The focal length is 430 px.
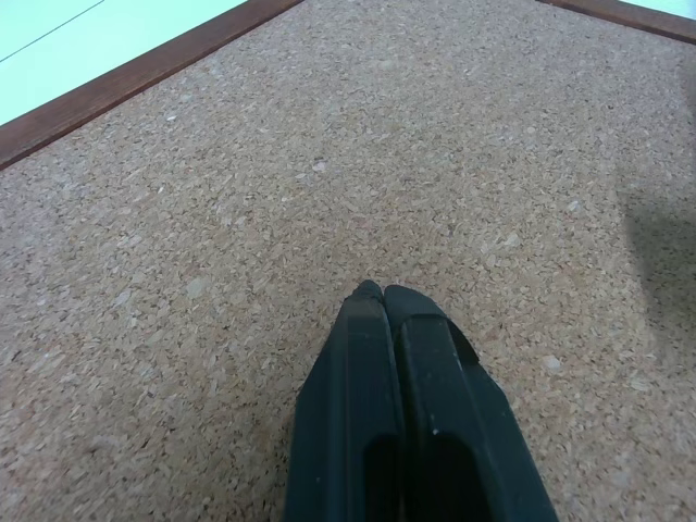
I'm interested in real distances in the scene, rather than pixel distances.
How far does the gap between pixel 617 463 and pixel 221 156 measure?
0.133 m

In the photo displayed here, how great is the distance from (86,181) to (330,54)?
0.105 m

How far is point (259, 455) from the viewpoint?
0.284 feet

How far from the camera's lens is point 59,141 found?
14.1 cm

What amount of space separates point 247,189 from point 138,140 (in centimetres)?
4.6

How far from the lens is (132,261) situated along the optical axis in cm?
11.3

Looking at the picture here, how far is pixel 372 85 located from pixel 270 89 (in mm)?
39

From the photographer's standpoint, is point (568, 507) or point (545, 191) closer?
point (568, 507)

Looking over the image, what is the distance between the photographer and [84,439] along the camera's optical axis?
0.087 meters

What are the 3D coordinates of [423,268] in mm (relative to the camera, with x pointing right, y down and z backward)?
(20, 1, -114)

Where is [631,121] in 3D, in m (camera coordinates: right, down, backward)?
(0.101, -0.051, -0.153)

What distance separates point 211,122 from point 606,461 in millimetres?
148

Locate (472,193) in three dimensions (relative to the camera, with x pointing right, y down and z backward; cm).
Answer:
(3.7, -2.1, -13.0)

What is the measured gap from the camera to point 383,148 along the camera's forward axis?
14.1cm

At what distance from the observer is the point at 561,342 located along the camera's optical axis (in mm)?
102

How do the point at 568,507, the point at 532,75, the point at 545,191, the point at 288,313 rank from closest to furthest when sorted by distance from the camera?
the point at 568,507
the point at 288,313
the point at 545,191
the point at 532,75

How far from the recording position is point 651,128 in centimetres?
15.0

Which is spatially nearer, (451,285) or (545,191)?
(451,285)

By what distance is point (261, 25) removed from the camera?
0.624 feet

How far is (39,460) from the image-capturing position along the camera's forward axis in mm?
85

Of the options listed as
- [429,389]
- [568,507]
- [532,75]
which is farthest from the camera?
[532,75]

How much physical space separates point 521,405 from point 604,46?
0.171 meters

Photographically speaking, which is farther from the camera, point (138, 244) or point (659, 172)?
point (659, 172)
